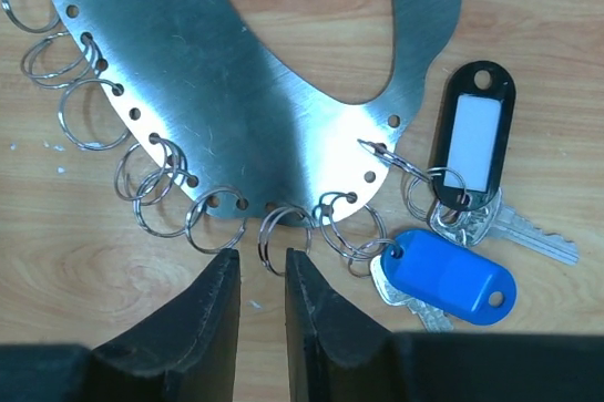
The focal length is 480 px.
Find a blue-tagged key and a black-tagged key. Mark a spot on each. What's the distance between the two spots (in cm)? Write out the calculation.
Blue-tagged key: pixel (434, 269), depth ≈ 15.8 cm
Black-tagged key: pixel (473, 125), depth ≈ 15.2 cm
Gap across the image ≈ 4.8 cm
Depth gap = 15.8 − 15.2 = 0.6 cm
Straight-line distance = √(gap across the image² + depth gap²) = √(4.8² + 0.6²) = 4.8 cm
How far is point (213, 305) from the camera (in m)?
0.099
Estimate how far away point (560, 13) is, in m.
0.149
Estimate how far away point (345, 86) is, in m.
0.155
